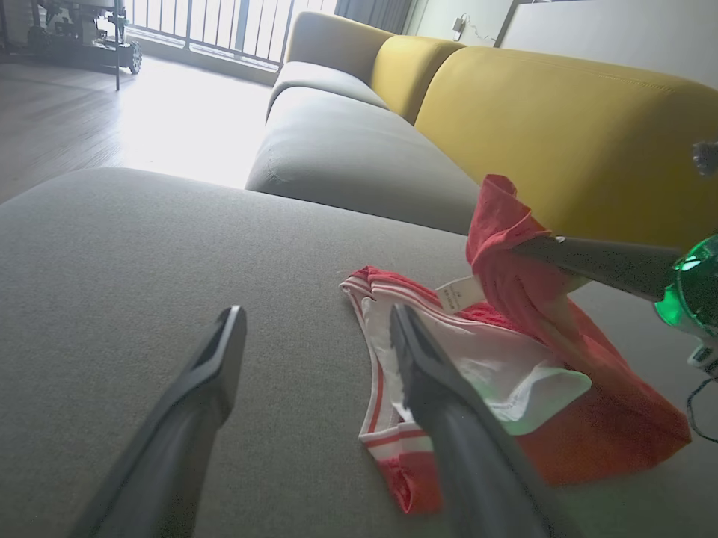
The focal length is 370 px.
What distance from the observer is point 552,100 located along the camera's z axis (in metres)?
0.868

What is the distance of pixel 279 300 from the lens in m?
0.291

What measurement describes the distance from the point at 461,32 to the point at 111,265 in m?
2.453

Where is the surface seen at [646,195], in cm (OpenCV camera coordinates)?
(52.3, -13.4, 71.6)

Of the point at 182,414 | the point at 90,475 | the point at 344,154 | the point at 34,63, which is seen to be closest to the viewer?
the point at 182,414

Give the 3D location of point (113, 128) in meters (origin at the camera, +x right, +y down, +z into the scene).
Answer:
(-1.084, -0.630, 1.509)

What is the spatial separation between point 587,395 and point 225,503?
0.891 ft

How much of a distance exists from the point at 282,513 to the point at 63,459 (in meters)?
0.112

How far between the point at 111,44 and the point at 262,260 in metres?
2.862

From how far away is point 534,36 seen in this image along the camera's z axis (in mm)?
1559

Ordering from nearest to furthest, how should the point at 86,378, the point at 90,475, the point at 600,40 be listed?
the point at 90,475, the point at 86,378, the point at 600,40

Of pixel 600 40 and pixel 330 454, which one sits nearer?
pixel 330 454

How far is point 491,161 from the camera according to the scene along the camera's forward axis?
40.62 inches

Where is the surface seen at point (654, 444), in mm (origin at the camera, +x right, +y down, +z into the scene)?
(213, 127, 273)

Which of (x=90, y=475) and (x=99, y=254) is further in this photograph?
(x=99, y=254)

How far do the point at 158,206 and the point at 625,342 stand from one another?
51.0cm

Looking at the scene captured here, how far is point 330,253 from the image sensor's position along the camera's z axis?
1.231 feet

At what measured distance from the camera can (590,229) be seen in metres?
0.752

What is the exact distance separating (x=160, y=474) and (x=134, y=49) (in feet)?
10.456

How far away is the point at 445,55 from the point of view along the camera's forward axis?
1.670 m

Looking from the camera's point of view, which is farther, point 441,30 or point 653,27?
point 441,30

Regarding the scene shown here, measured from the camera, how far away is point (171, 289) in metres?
0.263

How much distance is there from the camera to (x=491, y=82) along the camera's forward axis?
1.134m
